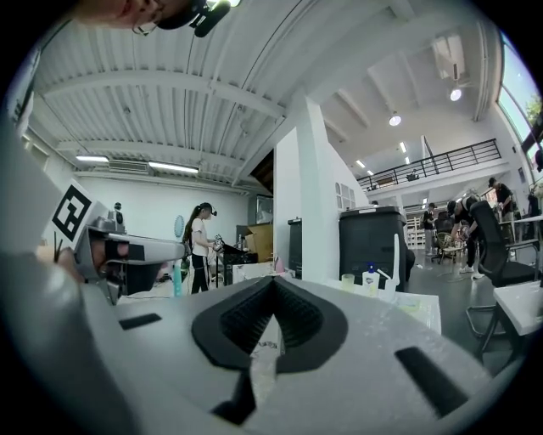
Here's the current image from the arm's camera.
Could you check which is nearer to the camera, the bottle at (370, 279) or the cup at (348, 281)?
It looks like the bottle is nearer.
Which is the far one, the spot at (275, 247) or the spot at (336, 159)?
The more distant is the spot at (336, 159).
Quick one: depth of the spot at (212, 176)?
3.77 metres.
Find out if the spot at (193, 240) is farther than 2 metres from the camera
no
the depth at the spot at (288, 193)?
The spot at (288, 193) sits about 2.04 metres away.
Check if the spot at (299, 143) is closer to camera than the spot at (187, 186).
yes
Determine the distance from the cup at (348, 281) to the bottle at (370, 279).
They're about 0.14 metres apart.
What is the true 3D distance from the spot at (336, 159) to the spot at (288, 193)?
About 1.97 metres, straight-line.
